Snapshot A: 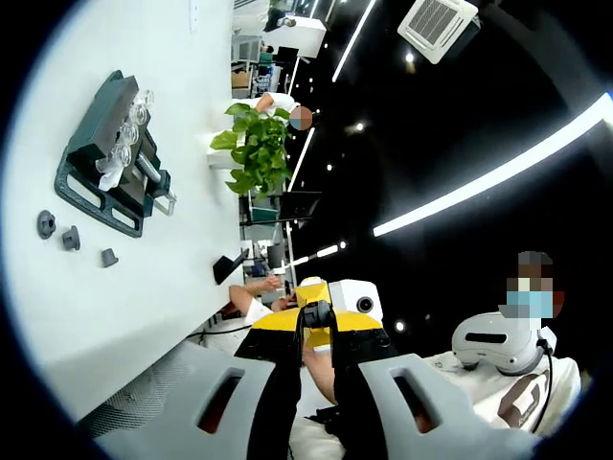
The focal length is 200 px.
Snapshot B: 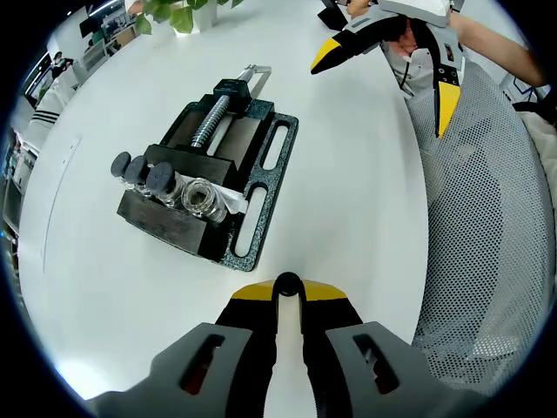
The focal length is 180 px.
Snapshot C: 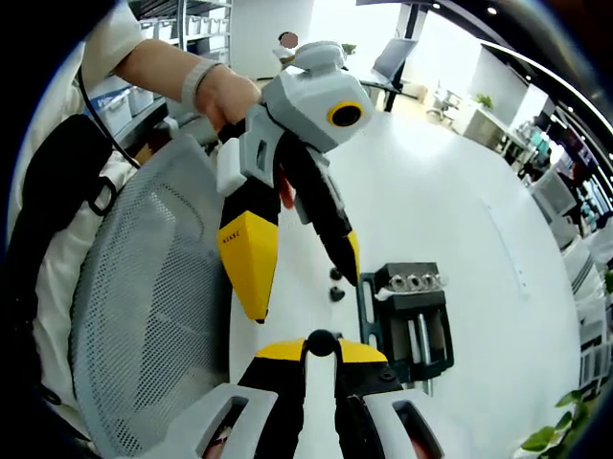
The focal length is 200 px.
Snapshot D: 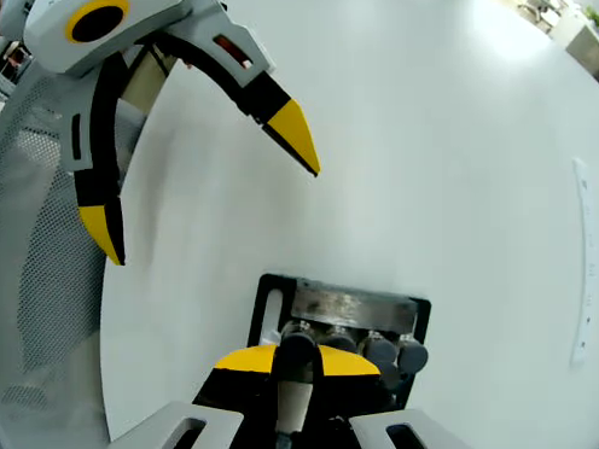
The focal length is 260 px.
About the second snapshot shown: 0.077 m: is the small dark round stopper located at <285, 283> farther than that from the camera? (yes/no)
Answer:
yes
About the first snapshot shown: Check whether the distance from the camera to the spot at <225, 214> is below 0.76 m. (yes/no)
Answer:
no
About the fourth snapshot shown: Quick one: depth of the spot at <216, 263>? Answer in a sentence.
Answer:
The distance from the camera to the spot at <216, 263> is 0.2 m.
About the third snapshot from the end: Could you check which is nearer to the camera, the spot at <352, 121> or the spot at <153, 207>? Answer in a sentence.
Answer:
Between the spot at <352, 121> and the spot at <153, 207>, the one closer to the camera is the spot at <153, 207>.
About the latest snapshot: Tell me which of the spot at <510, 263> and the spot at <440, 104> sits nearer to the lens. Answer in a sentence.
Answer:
When the spot at <510, 263> and the spot at <440, 104> are compared by distance to the camera, the closer is the spot at <510, 263>.
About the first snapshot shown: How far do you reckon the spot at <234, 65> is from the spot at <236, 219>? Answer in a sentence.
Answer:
Taking depth into account, the spot at <234, 65> and the spot at <236, 219> are 2.9 m apart.
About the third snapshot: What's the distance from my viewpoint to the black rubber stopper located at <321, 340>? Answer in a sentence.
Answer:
The black rubber stopper located at <321, 340> lies at roughly 0.1 m from the camera.
